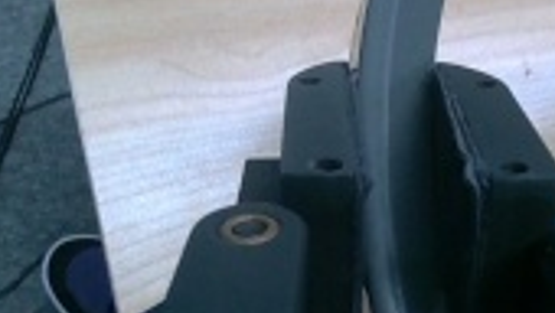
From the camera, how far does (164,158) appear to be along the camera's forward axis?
25.5cm

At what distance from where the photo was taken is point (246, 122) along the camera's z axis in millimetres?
264

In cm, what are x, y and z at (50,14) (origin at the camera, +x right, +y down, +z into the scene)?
(-28.4, -18.0, 92.7)

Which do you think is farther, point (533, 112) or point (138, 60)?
point (533, 112)

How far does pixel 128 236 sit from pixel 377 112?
16.3cm

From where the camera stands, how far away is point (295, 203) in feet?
0.27

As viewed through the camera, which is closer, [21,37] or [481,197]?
[481,197]

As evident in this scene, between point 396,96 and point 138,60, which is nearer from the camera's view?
point 396,96

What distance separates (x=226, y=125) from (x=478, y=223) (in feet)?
0.62

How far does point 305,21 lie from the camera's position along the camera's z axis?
281 mm

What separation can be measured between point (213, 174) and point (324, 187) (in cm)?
17.7

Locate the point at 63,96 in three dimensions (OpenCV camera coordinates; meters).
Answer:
(-0.260, -0.075, 0.901)

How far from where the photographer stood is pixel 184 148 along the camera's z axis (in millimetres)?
257

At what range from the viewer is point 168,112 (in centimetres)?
26.0

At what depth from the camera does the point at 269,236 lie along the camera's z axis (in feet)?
0.25

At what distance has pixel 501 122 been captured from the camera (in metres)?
0.09

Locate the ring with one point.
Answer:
(409,197)
